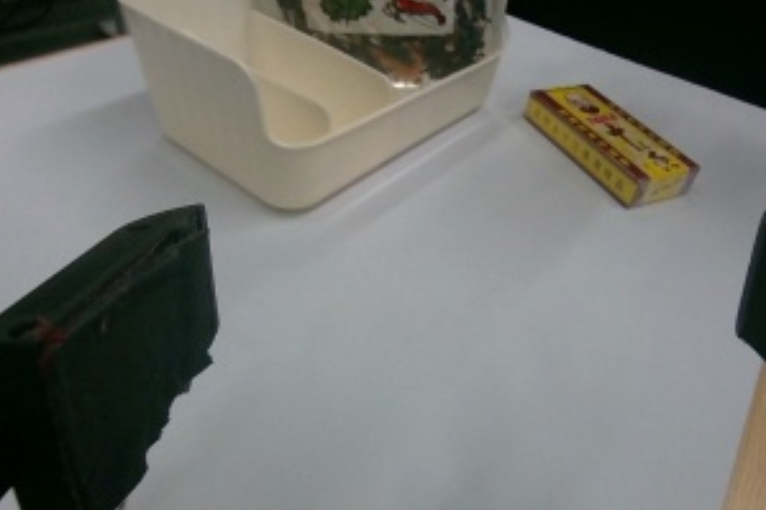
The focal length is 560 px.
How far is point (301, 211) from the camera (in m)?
0.317
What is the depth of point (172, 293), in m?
0.075
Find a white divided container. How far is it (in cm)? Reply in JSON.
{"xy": [290, 116], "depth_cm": 30.3}
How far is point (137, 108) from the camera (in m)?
0.376
